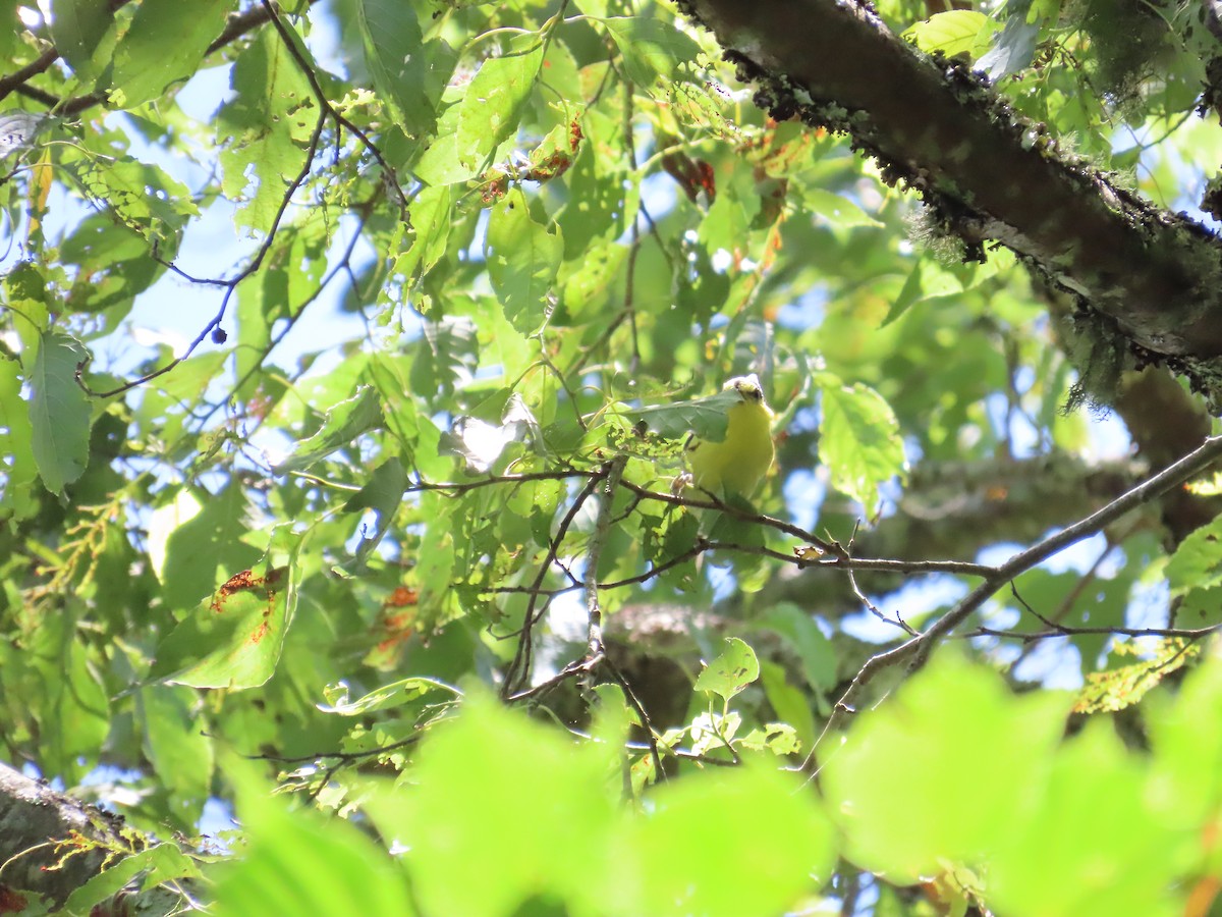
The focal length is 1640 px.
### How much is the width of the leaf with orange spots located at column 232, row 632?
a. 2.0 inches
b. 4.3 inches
a

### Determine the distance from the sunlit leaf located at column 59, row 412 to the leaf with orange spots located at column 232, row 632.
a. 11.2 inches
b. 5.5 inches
b

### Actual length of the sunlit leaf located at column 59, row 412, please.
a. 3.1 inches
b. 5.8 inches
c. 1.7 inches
a

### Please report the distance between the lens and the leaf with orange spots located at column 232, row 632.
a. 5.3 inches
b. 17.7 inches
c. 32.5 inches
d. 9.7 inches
c

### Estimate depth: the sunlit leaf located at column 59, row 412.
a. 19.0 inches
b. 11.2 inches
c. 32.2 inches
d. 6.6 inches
c

